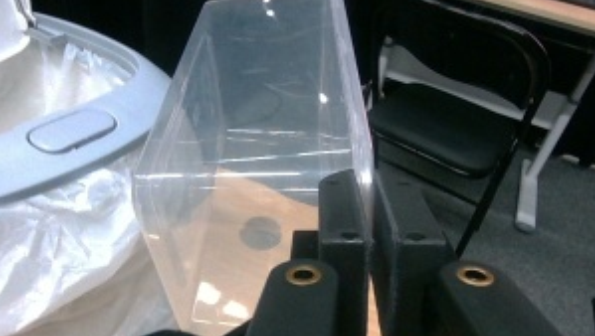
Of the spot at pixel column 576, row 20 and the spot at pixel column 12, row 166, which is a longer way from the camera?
spot at pixel column 576, row 20
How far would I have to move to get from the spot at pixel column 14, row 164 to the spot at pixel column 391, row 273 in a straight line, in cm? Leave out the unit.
18.3
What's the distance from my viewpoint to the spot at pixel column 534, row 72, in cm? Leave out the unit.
86.3
